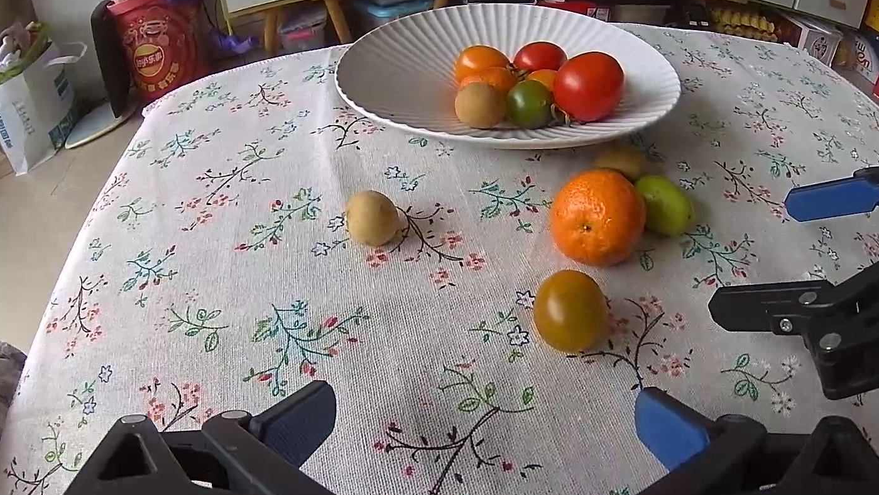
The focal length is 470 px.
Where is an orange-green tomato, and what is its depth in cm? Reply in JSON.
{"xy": [570, 307], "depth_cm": 16.8}
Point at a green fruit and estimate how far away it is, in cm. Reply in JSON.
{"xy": [668, 209], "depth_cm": 20.7}
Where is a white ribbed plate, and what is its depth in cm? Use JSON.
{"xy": [396, 75], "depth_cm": 28.0}
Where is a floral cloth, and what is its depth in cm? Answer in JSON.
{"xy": [215, 282], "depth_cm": 19.9}
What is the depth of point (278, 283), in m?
0.200
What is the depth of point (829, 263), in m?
0.214
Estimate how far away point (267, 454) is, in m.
0.080
